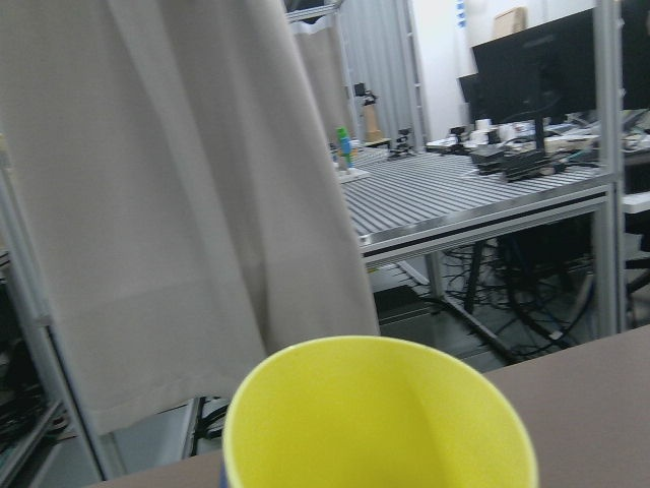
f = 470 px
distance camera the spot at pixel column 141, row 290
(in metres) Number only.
0.599

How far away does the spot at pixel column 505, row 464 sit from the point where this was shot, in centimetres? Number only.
12.0

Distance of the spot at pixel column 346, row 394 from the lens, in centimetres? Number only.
15.4

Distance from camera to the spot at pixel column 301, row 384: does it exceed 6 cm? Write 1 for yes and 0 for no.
1

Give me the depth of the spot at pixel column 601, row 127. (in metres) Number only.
1.023

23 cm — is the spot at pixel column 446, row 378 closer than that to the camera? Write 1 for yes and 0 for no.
1

